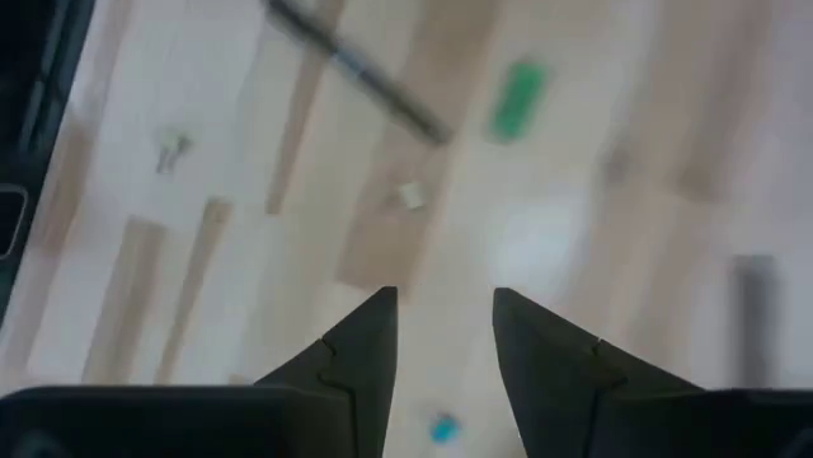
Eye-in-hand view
Along the camera's viewing axis, the green eraser is 24.8 cm out.
The true width of the green eraser is 2.2 cm.
The real-world length of the green eraser comes to approximately 5.0 cm.
